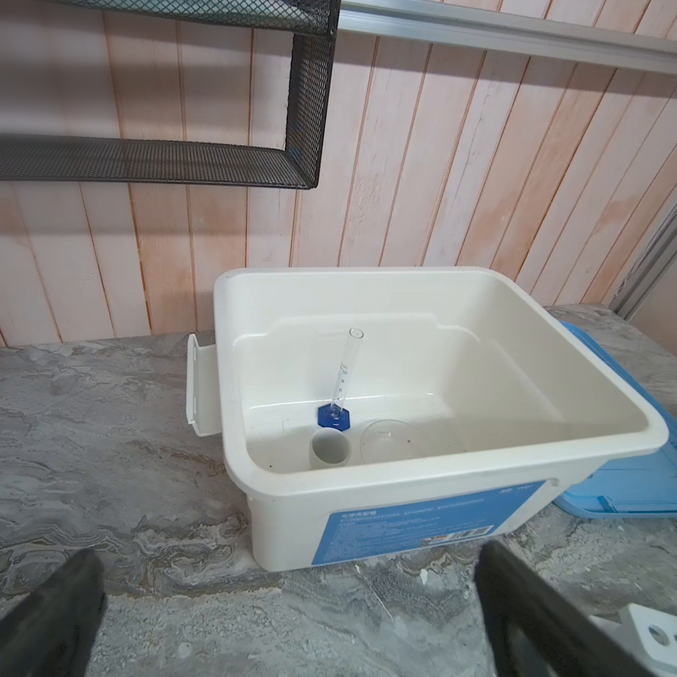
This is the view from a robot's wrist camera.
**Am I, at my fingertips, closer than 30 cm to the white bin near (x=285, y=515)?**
yes

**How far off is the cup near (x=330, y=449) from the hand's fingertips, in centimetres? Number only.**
32.3

